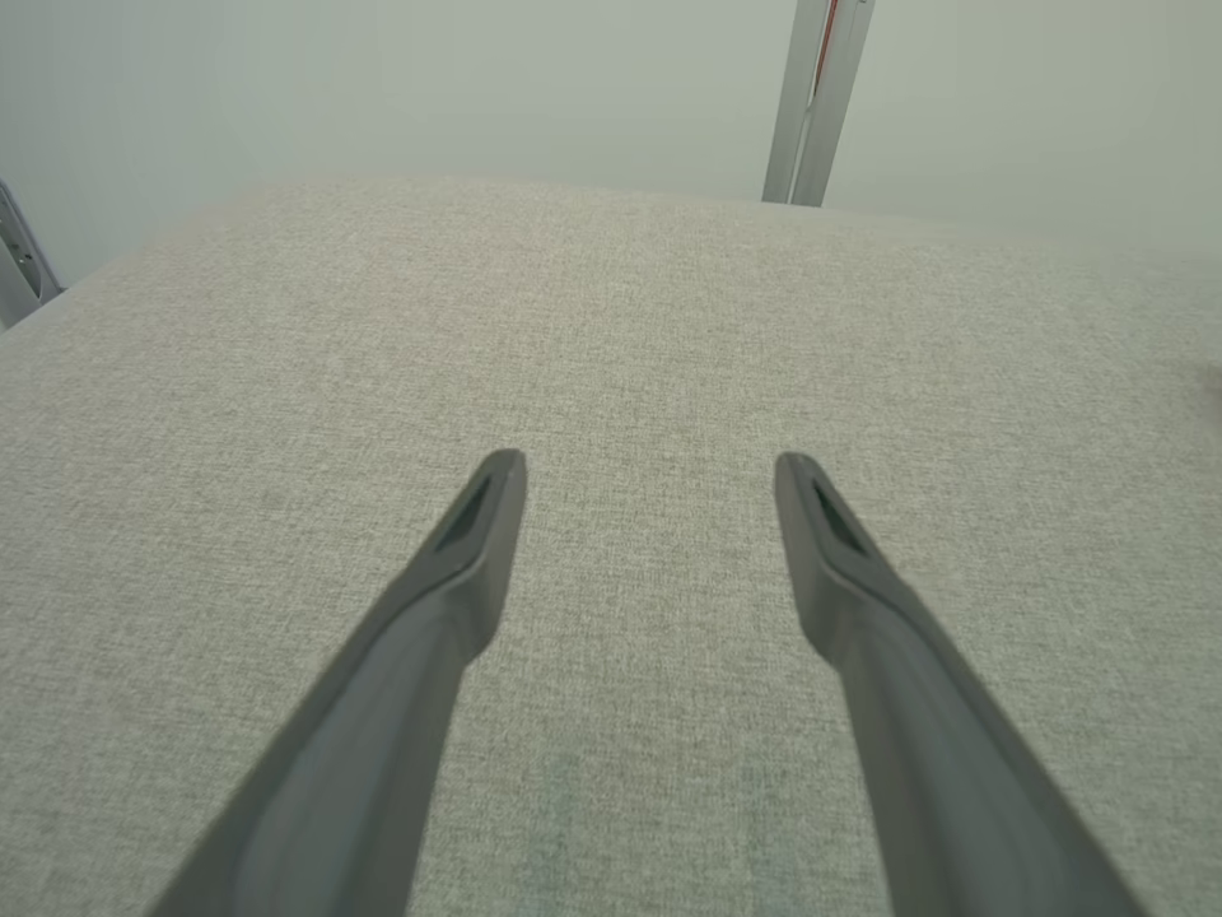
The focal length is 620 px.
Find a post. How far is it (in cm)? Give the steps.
Pixel: (824, 106)
Endpoints: (780, 93), (846, 106)
Size in the image = √((846 − 780)² + (106 − 93)²) = 67 px
Physical size ≈ 7.6 cm
Depth = focal length × physical size / size in the image = 620 × 7.6 / 67 = 70.3 cm
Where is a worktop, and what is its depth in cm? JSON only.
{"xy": [632, 333], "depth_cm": 28.4}
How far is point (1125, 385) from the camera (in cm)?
27.2
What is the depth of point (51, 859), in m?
0.136
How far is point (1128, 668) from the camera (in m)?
0.178
